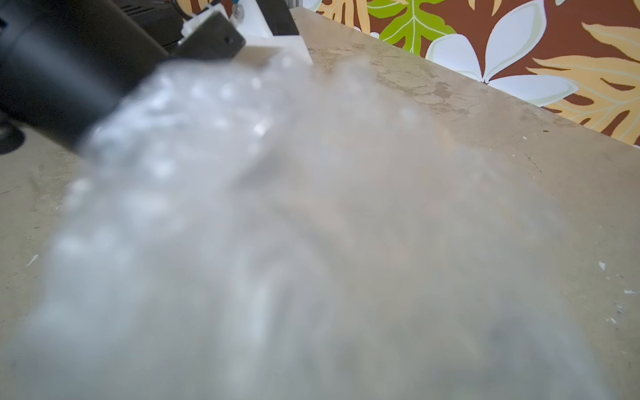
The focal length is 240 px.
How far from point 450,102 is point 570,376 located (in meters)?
0.310

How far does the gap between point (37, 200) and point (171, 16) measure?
26.6 cm

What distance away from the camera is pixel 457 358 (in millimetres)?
82

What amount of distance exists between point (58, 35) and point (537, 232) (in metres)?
0.337

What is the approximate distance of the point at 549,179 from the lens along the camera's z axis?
27.0 centimetres

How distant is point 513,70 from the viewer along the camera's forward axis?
38.3 cm

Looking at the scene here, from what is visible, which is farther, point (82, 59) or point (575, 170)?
point (575, 170)

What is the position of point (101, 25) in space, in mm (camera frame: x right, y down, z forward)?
(-79, -59, 83)

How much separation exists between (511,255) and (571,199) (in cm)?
11.9

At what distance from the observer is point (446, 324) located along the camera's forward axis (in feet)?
0.548

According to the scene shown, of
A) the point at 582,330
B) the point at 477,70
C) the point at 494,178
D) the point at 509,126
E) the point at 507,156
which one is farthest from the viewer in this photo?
the point at 477,70

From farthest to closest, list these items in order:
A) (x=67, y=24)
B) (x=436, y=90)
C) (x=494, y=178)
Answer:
(x=436, y=90) → (x=494, y=178) → (x=67, y=24)

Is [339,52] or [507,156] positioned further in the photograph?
[339,52]

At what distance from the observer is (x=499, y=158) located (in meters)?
0.285

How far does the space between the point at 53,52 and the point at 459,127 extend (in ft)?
1.201

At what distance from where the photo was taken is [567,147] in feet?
1.009

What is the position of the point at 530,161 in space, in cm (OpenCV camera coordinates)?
(25.3, -4.4, 28.7)

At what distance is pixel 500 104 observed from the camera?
356 millimetres

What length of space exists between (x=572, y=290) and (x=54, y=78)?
334 mm

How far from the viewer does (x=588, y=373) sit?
0.162 metres

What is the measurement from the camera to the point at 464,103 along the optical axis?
0.351m

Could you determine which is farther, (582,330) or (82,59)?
(582,330)

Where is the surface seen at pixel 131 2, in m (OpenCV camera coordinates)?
(-0.254, -0.247, 0.312)
